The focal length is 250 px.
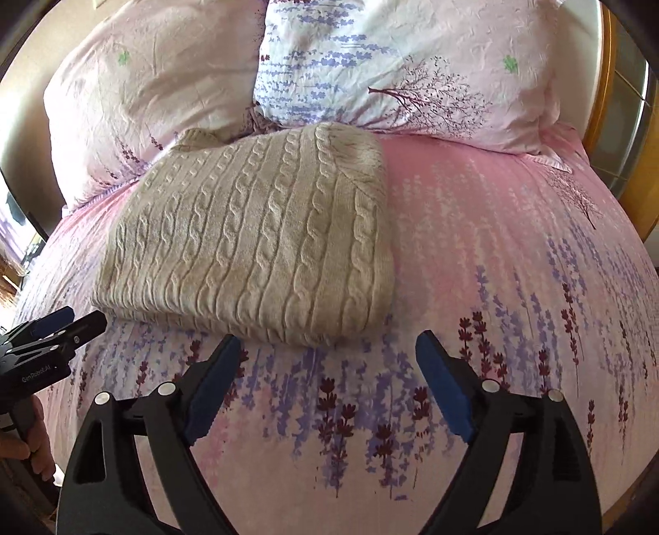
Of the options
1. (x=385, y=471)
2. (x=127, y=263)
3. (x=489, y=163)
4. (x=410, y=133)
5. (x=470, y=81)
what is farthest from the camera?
(x=410, y=133)

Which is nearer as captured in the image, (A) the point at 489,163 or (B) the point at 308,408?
(B) the point at 308,408

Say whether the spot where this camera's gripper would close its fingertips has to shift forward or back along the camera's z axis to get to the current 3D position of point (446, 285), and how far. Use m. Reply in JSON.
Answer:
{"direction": "forward", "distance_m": 0.030}

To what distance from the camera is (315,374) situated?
13.4cm

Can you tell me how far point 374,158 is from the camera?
0.190 meters

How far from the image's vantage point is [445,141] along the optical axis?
0.275m

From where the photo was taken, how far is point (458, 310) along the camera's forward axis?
0.482 feet

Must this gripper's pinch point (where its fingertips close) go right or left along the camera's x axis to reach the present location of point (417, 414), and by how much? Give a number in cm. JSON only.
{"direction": "right", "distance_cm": 4.6}

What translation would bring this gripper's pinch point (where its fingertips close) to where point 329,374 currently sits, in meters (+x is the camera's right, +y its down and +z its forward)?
(-0.001, 0.024, 0.004)

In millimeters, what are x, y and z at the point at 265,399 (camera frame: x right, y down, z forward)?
(-36, 75, 127)

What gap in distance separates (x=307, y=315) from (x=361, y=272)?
0.114 ft

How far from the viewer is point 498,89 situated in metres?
0.183

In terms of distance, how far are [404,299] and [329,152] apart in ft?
0.426

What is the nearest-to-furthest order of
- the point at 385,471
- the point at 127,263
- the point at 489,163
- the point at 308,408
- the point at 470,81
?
the point at 385,471 < the point at 308,408 < the point at 127,263 < the point at 470,81 < the point at 489,163

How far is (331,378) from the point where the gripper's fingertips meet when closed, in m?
0.026

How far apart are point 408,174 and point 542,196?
6.60 inches

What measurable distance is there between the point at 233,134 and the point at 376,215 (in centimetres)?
25.7

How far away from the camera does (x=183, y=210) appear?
161 mm

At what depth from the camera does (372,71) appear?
21.0 cm

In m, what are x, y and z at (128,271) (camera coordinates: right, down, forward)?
(-0.155, 0.003, 0.151)

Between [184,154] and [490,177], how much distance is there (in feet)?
1.090

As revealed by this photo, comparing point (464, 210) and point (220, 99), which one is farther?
point (220, 99)

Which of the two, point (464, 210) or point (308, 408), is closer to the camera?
point (308, 408)

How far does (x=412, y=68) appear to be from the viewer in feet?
0.651

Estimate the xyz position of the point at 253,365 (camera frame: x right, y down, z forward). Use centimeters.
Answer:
(-4.5, 5.9, 14.0)

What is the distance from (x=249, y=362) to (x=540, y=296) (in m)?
0.212

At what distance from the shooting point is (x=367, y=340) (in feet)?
0.471
